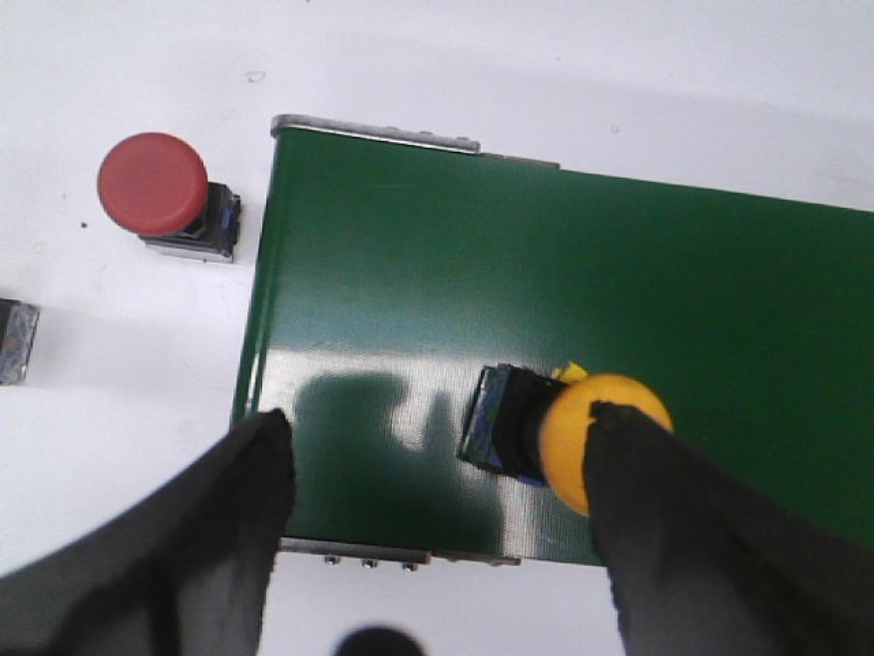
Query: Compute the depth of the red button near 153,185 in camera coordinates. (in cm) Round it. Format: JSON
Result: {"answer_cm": 25}
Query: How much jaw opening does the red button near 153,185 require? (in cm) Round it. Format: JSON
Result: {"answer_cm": 4}
